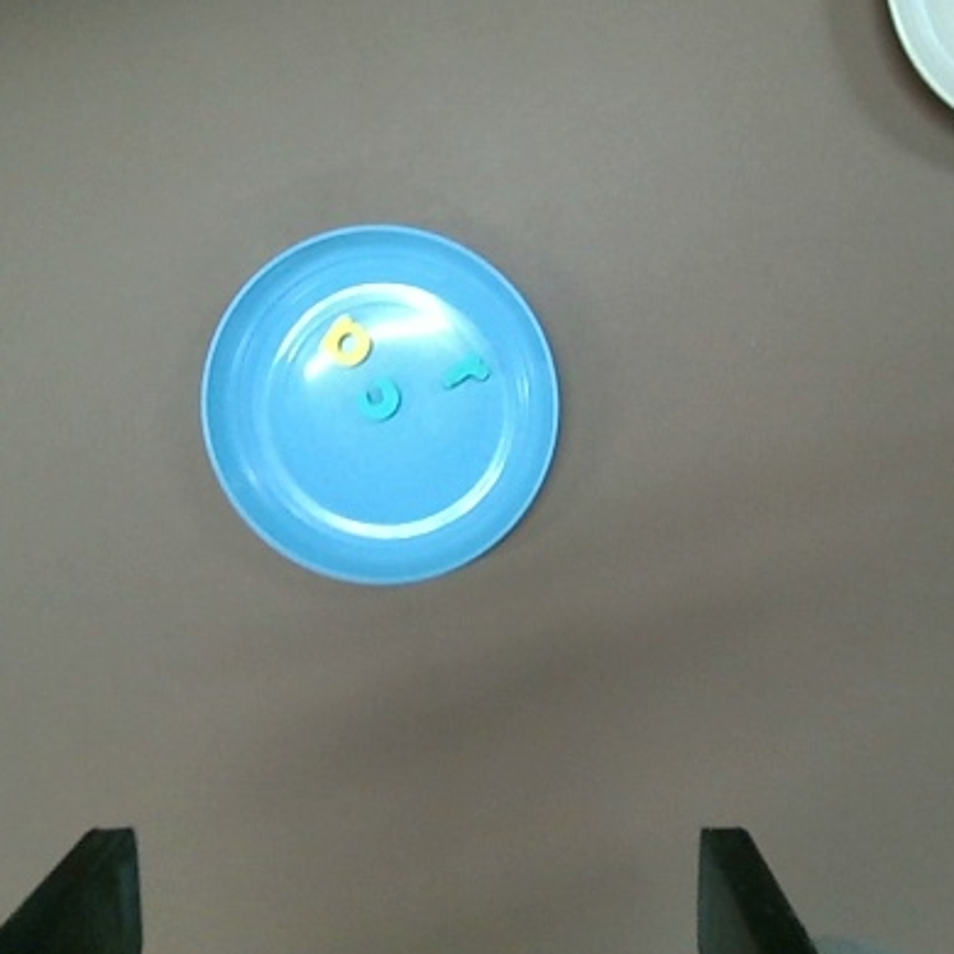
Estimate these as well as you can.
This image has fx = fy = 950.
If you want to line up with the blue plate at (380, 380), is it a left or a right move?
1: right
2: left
2
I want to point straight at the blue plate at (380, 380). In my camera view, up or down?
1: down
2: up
2
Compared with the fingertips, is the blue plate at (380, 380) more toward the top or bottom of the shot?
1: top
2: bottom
1
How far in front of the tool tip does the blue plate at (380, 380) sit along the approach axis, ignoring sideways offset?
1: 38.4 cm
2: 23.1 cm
1
